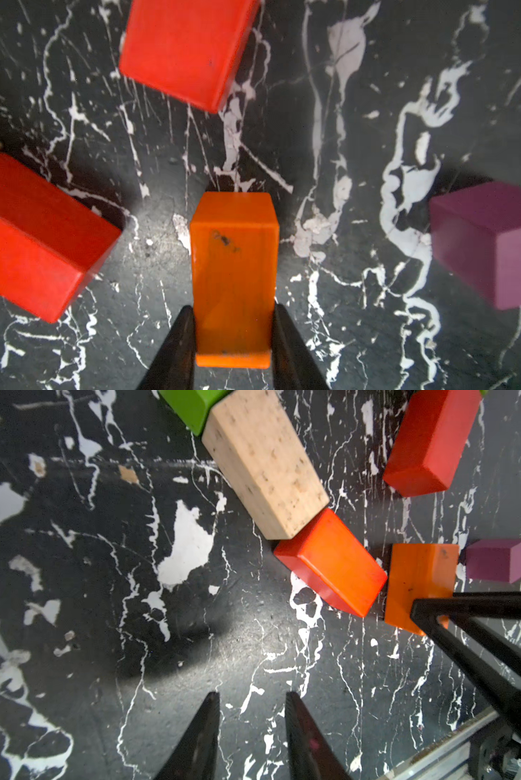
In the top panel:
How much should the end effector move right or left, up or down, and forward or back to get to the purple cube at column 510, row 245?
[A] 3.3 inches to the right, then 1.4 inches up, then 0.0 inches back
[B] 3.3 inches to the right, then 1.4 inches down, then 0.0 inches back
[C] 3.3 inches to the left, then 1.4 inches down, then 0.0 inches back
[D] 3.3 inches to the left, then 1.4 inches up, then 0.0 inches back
[A] 3.3 inches to the right, then 1.4 inches up, then 0.0 inches back

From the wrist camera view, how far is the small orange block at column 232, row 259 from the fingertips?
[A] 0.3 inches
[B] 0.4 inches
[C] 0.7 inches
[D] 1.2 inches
[D] 1.2 inches

